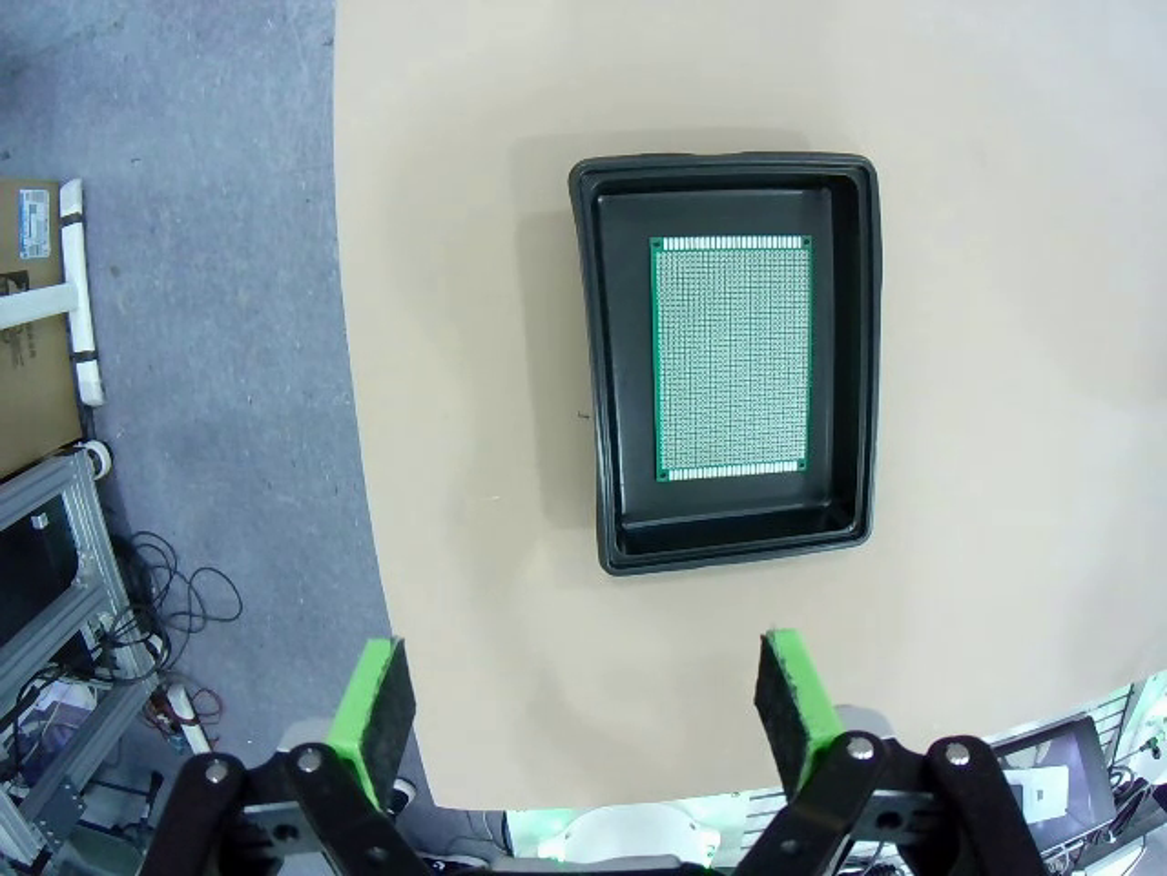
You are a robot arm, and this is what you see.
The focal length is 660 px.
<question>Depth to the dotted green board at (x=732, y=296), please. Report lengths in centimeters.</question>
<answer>30.3 cm.</answer>
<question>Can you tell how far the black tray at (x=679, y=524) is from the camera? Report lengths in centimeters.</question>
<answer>33.3 cm.</answer>
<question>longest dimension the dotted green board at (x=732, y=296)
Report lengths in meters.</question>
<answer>0.119 m.</answer>
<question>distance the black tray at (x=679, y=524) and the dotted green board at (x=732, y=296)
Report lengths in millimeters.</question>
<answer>117 mm.</answer>
